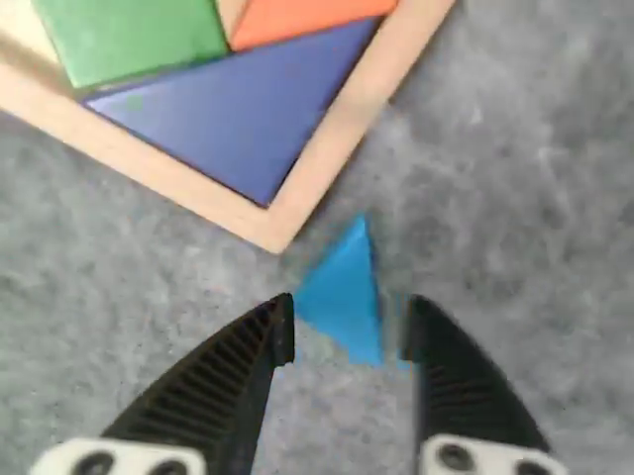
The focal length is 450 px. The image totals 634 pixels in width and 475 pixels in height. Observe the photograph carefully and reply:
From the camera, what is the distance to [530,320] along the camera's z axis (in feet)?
0.45

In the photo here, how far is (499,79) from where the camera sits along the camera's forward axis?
4.27 inches

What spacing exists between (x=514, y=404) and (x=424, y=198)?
0.182 feet

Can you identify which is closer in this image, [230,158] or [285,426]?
[230,158]

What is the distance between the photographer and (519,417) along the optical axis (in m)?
0.09

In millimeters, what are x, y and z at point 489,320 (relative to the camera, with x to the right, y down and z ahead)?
(50, 25, 136)

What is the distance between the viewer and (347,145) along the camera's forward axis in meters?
0.11

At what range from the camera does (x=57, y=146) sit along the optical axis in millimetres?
117

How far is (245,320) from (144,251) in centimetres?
4.0

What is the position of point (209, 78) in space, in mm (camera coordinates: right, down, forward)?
(-26, -35, 99)

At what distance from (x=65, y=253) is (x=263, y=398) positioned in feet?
0.24

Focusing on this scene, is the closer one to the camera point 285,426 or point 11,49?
point 11,49

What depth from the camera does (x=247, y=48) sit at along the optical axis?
9.7cm

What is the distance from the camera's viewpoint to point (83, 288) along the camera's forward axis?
134 millimetres

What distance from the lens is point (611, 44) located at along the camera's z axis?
105 millimetres

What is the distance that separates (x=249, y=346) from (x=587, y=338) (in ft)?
0.35
